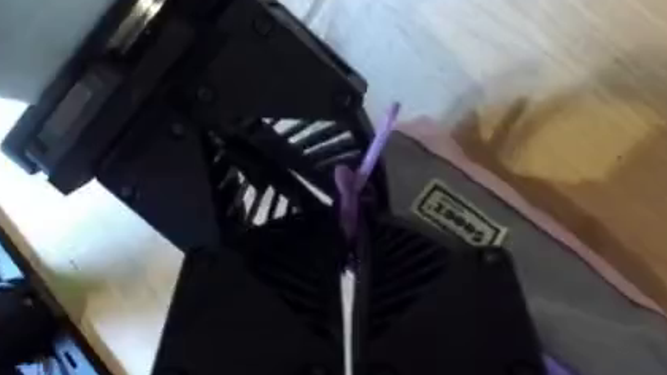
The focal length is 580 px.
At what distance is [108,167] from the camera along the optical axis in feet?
0.676

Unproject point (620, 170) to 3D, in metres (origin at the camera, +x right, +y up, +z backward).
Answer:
(0.137, 0.008, -0.275)

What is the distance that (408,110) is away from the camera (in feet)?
1.041

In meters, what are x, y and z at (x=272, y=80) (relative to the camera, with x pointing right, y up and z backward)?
(-0.019, 0.034, -0.181)

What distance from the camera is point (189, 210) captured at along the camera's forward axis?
8.19 inches

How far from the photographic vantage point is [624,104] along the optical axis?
0.271 metres

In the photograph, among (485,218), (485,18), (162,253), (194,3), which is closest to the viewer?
(194,3)

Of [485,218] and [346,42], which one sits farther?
[346,42]

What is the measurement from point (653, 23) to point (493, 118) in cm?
8.3

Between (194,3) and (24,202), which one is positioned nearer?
(194,3)

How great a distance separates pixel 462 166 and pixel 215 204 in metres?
0.127

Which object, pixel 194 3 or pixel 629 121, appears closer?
pixel 194 3

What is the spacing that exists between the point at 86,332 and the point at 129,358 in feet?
0.149

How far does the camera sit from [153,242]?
0.411 meters

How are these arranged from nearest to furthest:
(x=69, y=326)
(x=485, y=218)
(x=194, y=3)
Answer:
1. (x=194, y=3)
2. (x=485, y=218)
3. (x=69, y=326)

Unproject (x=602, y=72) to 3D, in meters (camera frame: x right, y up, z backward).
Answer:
(0.128, 0.055, -0.273)

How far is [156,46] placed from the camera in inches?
7.18

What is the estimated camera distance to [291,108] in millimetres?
183

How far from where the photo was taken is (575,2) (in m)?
0.275

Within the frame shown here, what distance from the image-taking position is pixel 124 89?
0.187 meters

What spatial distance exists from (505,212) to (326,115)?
0.109 m

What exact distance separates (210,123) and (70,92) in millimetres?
46

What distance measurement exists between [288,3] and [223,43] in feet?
0.581
